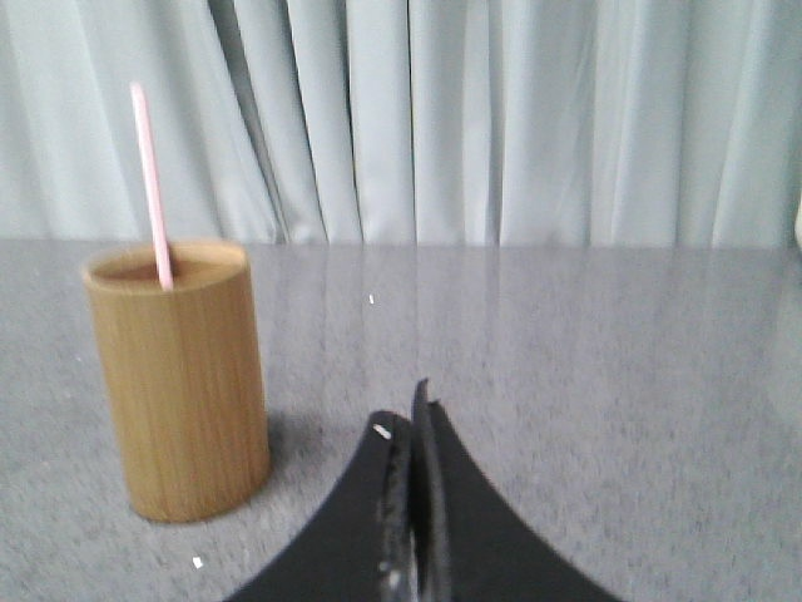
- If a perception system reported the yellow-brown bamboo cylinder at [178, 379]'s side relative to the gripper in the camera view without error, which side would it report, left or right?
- Left.
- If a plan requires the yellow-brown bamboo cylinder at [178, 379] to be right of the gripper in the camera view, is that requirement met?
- No.
